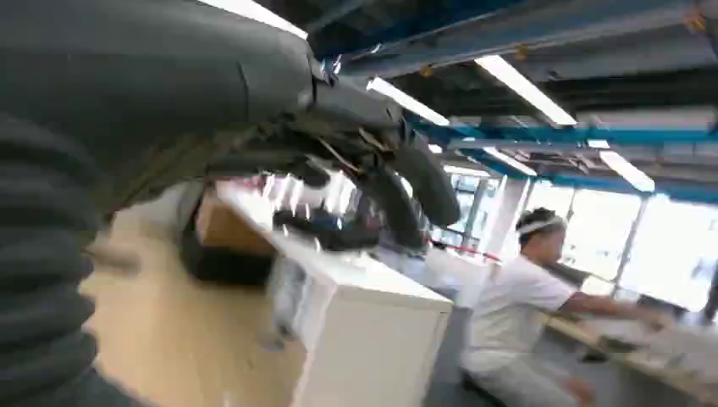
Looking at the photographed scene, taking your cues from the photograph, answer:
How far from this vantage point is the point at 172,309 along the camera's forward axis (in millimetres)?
576
